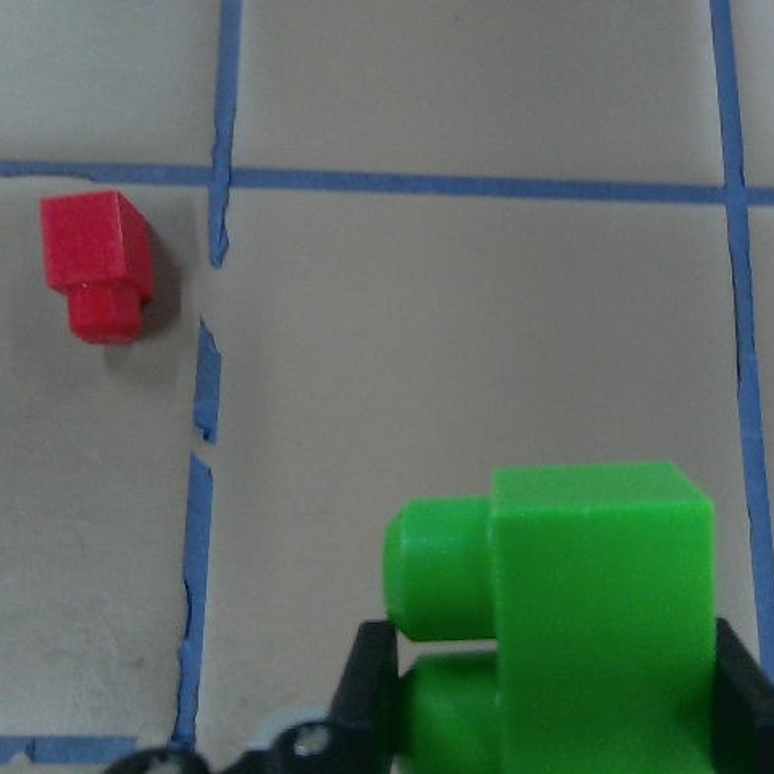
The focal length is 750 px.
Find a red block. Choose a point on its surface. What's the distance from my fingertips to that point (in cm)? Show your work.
Where the fingertips would meet: at (542, 657), depth ≈ 16.0 cm
Red block: at (94, 233), depth ≈ 29.8 cm
Ahead = object depth - fingertip depth = 29.8 - 16.0 = 13.8 cm
Right of the fingertips ≈ -16.8 cm
Down from the fingertips ≈ -11.9 cm
Straight-line distance = sqrt(ahead^2 + right^2 + down^2) = sqrt(13.8^2 + (-16.8)^2 + (-11.9)^2) = 24.8 cm
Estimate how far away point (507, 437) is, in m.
0.329
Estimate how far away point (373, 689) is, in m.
0.126
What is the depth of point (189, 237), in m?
0.335
